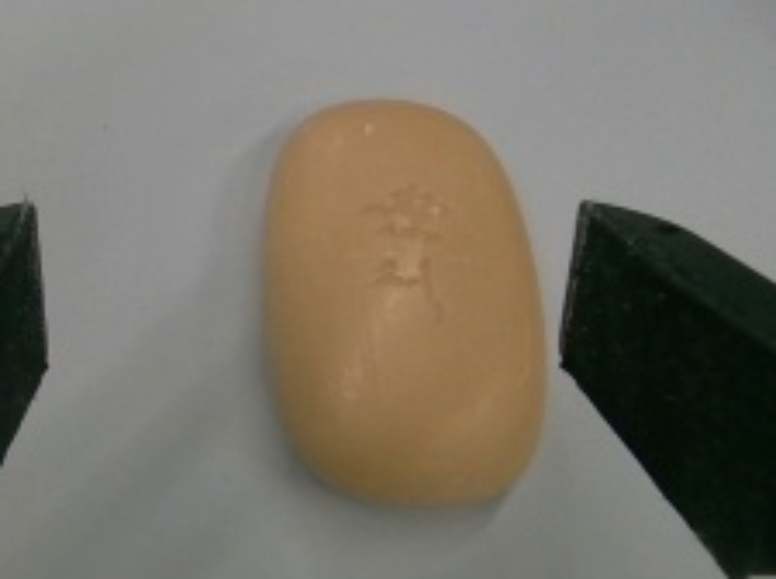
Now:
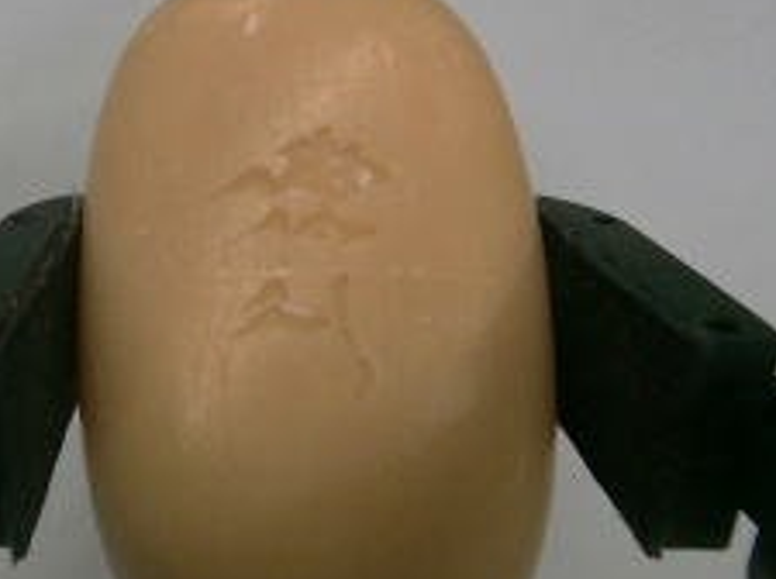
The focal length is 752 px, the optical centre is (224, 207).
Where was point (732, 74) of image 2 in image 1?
[665, 172]
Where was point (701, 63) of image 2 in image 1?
[633, 161]
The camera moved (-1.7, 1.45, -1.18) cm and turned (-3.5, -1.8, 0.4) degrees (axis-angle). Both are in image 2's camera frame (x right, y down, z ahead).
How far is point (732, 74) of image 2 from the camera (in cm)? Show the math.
In image 1: (665, 172)
Lens distortion: small
Corrected for the turn = (665, 172) rotated by (3.5, 1.8, -0.4) degrees = (699, 121)
Parallax in y = 121 - 74 = 47 px
Pixels from centre = 121 - 207 = -86 px
Depth = (focal length · move down - pixels from centre · move ahead) / parallax = (752 · 1.45 - (-86) · (-1.18)) / 47 = (1090.4 - 101.48) / 47 = 988.92 / 47 = 21.0 cm
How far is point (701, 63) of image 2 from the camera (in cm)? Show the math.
In image 1: (633, 161)
Lens distortion: small
Corrected for the turn = (633, 161) rotated by (3.5, 1.8, -0.4) degrees = (666, 110)
Parallax in y = 110 - 63 = 47 px
Pixels from centre = 110 - 207 = -97 px
Depth = (focal length · move down - pixels from centre · move ahead) / parallax = (752 · 1.45 - (-97) · (-1.18)) / 47 = (1090.4 - 114.46) / 47 = 975.94 / 47 = 20.8 cm
